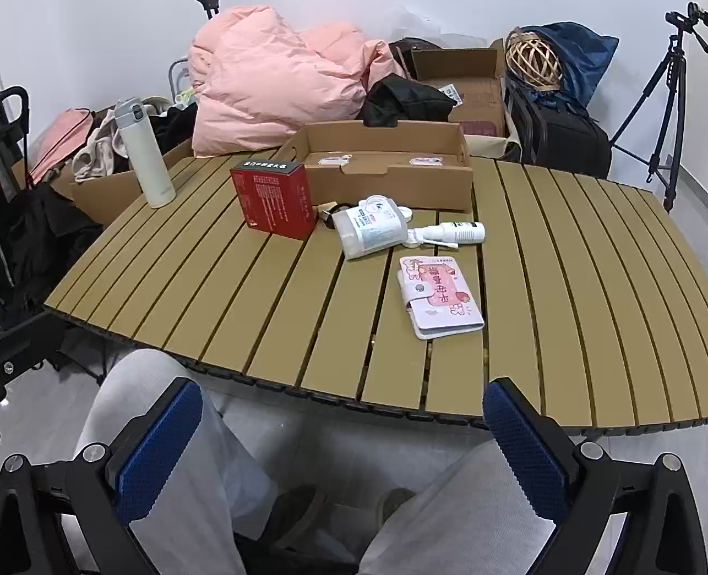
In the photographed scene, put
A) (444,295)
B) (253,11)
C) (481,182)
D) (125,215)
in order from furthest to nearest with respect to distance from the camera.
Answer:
(253,11)
(125,215)
(481,182)
(444,295)

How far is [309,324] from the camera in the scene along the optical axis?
356mm

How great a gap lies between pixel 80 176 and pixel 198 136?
1.683 ft

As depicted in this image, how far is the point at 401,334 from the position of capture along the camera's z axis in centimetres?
33.9

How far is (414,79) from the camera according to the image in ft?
2.329

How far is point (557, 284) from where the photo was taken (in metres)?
0.365

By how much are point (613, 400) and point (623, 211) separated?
40.3 centimetres

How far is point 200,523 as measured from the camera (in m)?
0.226

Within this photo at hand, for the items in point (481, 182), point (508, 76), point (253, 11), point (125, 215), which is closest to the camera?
point (481, 182)

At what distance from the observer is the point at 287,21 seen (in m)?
0.864

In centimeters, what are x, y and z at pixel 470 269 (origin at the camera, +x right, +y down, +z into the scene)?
(14.3, -2.1, 39.7)

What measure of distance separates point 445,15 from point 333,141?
0.657 m

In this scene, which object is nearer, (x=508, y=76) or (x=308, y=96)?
(x=308, y=96)

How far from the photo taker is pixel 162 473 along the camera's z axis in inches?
2.93

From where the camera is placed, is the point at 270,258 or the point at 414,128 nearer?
the point at 270,258

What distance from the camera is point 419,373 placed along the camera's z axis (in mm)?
306

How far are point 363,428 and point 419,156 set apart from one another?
60.5 centimetres

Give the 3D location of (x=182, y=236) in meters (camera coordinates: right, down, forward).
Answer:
(-0.278, -0.082, 0.497)

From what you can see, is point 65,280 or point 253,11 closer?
point 65,280

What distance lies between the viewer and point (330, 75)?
60.2 cm

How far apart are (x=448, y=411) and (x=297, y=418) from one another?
0.586 m

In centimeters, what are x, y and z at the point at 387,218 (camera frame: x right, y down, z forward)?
(4.1, -8.2, 39.7)

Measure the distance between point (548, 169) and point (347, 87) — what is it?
44.5 centimetres
